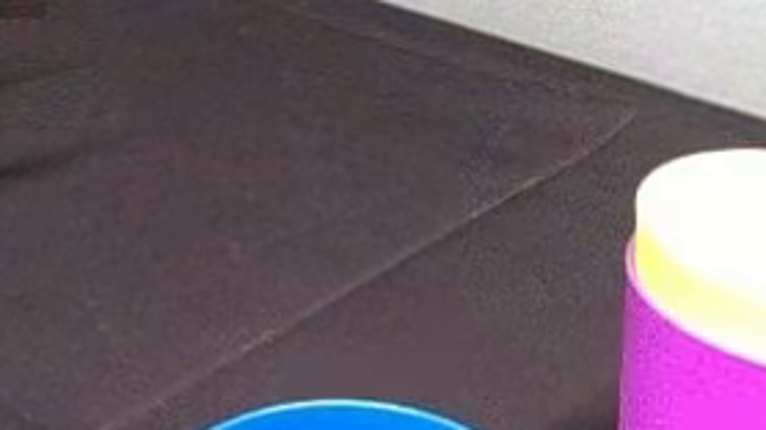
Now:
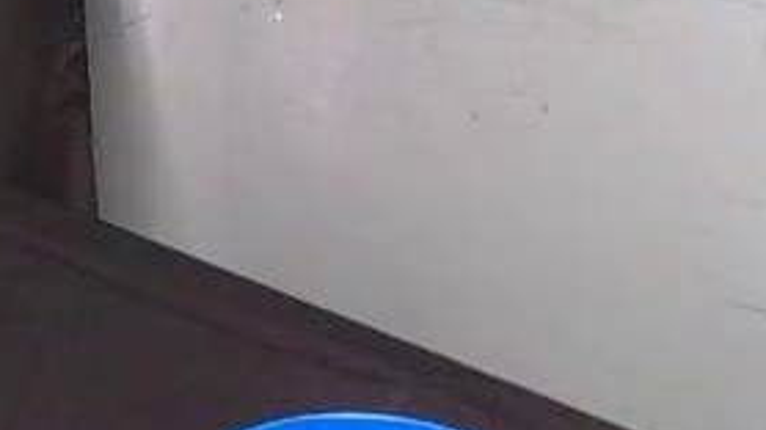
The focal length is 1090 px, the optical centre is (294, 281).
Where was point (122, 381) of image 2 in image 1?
[359, 101]
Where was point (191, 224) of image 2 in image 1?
hidden
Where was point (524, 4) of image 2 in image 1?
out of view
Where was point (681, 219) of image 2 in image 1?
out of view
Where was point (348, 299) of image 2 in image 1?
hidden
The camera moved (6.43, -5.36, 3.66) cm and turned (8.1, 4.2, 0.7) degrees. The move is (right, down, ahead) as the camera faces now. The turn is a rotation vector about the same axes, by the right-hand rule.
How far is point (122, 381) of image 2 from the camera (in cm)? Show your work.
Match in image 1: (359, 101)
Lens distortion: small
Without the rotation = (359, 101) rotated by (-8.1, -4.2, -0.7) degrees = (277, 257)
Disparity in x = 277 − 122 = 155 px
Pixels from centre = 277 − 294 = -17 px
Depth = (focal length × move right − pixels from centre × move ahead) / disparity = (1090 × 6.43 − (-17) × 3.66) / 155 = (7008.7 − (-62.22)) / 155 = 7070.92 / 155 = 45.6 cm
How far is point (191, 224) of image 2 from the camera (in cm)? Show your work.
Match in image 1: hidden, so can't triangulate
Depth ≈ 100.7 cm
